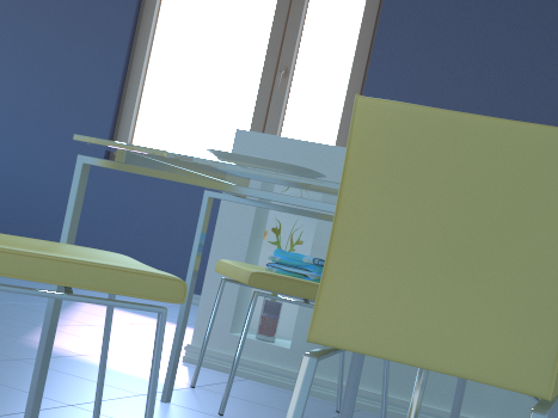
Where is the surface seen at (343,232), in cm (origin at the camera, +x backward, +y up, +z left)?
(-157, -3, -9)

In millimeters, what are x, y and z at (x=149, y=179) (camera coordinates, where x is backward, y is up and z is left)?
(-6097, 167, 744)

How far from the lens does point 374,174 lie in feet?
5.03

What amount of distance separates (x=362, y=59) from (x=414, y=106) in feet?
14.3

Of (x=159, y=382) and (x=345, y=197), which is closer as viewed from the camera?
(x=345, y=197)

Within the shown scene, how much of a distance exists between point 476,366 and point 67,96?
5168 mm

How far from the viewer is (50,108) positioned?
20.9 ft

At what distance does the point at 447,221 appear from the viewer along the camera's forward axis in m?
1.50

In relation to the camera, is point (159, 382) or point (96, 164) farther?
point (159, 382)

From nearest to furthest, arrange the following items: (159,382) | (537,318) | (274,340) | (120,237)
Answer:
(537,318)
(159,382)
(274,340)
(120,237)

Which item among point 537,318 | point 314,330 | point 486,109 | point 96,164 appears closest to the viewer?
point 537,318

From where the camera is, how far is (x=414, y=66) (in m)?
5.64

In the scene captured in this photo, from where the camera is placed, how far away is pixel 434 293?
151cm

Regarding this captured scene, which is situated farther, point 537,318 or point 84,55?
point 84,55

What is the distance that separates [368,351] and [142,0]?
16.6 ft

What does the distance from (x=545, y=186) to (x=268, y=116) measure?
4526 mm

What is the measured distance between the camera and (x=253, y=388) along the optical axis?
3.25 m

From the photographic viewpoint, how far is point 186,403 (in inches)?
108

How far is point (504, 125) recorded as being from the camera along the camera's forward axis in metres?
1.45

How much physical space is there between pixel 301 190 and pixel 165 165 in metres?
0.30

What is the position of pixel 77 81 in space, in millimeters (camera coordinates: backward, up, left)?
(-6322, 757, 1205)

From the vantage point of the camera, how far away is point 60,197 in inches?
248

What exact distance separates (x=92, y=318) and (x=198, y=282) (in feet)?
5.68
